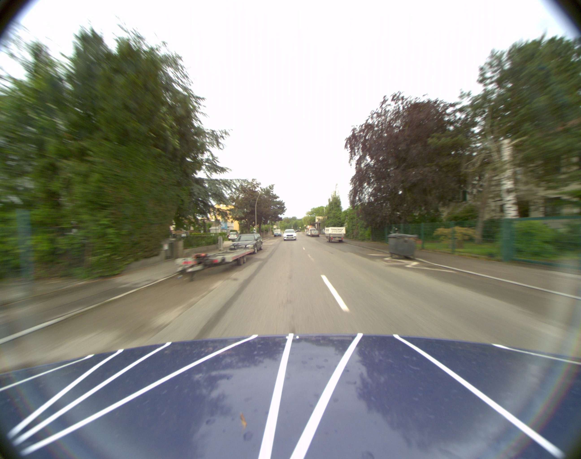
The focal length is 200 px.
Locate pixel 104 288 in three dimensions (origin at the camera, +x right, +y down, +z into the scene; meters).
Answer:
(-5.85, 1.77, 6.39)

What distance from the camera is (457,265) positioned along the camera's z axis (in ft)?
28.0

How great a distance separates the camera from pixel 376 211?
18.0 metres

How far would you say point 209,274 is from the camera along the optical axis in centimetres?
825

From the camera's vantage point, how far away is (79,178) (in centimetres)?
673

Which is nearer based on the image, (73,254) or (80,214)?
(80,214)

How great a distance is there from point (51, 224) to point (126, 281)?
3626 mm

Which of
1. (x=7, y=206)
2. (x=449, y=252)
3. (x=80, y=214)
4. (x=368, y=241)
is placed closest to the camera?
(x=80, y=214)

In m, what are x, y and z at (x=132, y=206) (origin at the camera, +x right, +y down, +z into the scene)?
(-5.98, -0.95, 7.65)

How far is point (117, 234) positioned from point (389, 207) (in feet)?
58.8

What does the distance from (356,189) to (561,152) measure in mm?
10764

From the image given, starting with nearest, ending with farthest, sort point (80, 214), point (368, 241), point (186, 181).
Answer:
1. point (80, 214)
2. point (186, 181)
3. point (368, 241)

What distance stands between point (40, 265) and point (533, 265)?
17.4 meters

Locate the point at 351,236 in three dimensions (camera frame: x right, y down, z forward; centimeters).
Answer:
(836, 66, 2864)

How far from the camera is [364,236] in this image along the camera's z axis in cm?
2344

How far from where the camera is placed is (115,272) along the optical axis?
7415mm

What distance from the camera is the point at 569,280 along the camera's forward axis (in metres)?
5.91

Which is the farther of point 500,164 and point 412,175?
point 412,175

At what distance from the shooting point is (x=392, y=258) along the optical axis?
11054 millimetres

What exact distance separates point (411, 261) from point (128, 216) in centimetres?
1265

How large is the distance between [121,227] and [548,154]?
60.9ft

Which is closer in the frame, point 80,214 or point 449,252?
point 80,214

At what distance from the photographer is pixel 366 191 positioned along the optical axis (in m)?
17.0
